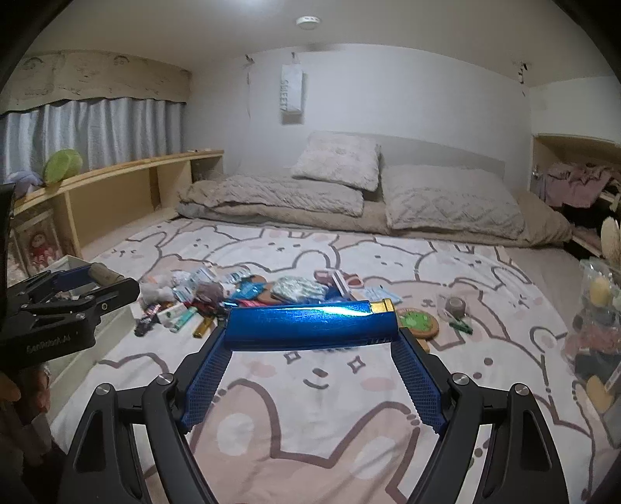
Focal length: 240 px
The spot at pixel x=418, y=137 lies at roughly 106 cm from the camera.
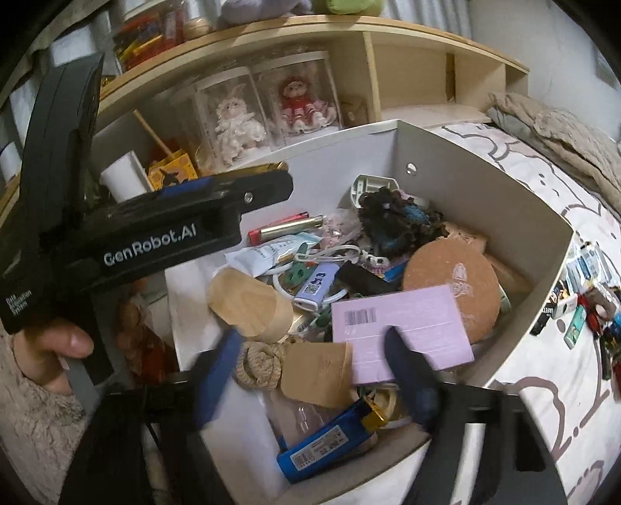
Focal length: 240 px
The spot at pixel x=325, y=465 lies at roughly 11 cm from the camera.
